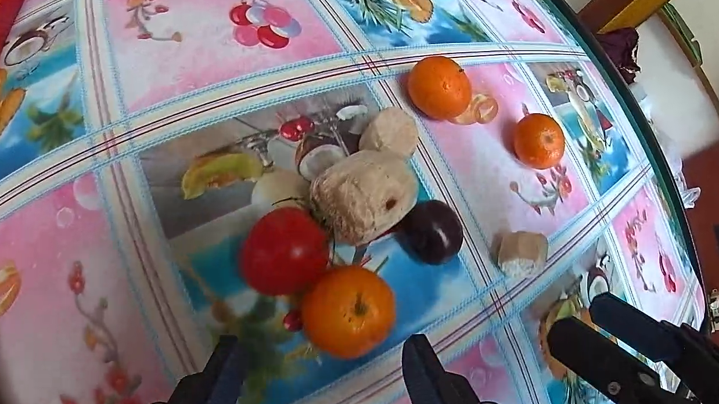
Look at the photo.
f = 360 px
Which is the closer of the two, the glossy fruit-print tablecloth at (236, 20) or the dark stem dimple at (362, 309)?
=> the dark stem dimple
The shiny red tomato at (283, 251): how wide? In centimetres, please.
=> roughly 3.4 centimetres
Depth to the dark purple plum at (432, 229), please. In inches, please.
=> roughly 5.8 inches
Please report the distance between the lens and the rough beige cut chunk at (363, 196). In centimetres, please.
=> roughly 12.7 centimetres
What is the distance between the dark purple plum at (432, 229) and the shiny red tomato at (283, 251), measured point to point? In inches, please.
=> roughly 2.6 inches
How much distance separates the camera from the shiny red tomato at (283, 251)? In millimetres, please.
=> roughly 125 millimetres
